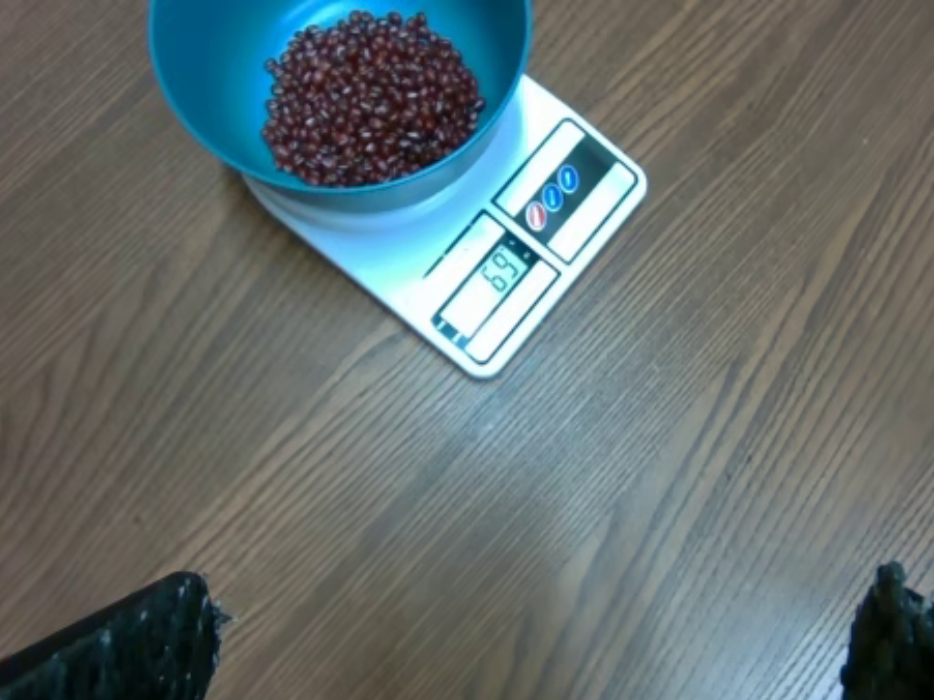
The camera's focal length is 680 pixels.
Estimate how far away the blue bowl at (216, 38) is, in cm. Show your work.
Physical size ≈ 15.3 cm
Edges: (170, 105), (506, 105)
Apparent size = 506 - 170 = 336 px
Depth = focal length · physical size / apparent size = 680 · 15.3 / 336 = 31.0 cm
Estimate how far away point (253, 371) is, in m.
0.365
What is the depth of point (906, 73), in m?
0.422
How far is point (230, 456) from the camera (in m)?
0.356
